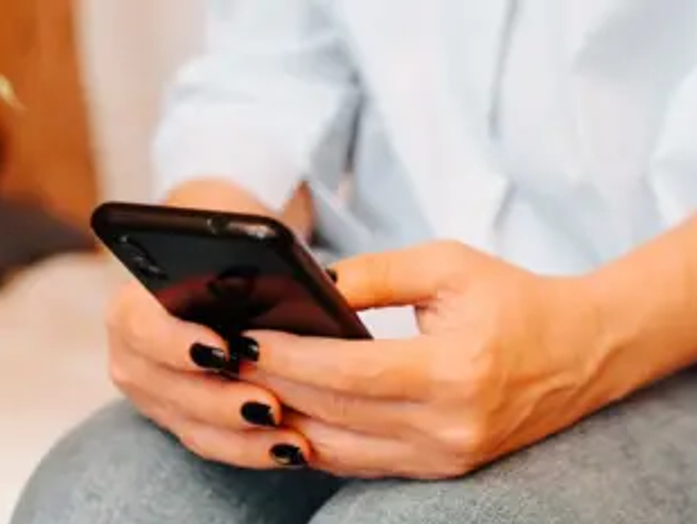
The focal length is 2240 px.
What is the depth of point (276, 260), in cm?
83.4
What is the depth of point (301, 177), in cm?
110.4
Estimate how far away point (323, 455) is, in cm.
90.1
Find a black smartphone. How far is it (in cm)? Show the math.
Location: (226, 269)
Endpoints: (93, 220), (371, 337)
Span in the image = sqrt((371 - 93)^2 + (337 - 220)^2) = 302 px
Physical span: about 11.5 cm
Distance = focal length * physical span / span in the image = 2240 * 11.5 / 302 = 85.3 cm
